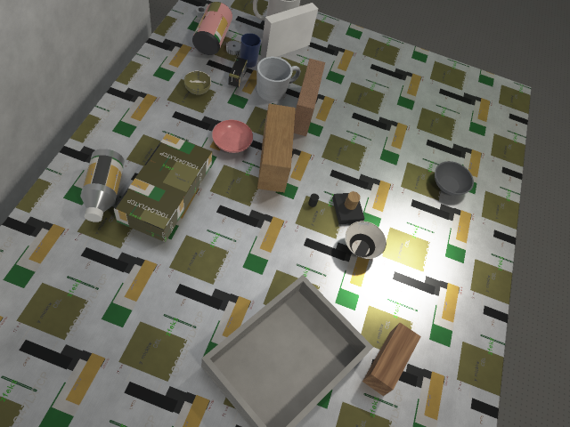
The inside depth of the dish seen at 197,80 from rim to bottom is 2.1 centimetres.
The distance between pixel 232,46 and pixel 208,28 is 7.9 centimetres.
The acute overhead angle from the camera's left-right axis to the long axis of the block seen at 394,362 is 56 deg.
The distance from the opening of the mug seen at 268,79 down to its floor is 6.5 centimetres.
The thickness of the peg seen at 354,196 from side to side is 2.5 centimetres.
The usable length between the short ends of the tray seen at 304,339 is 20.5 centimetres.
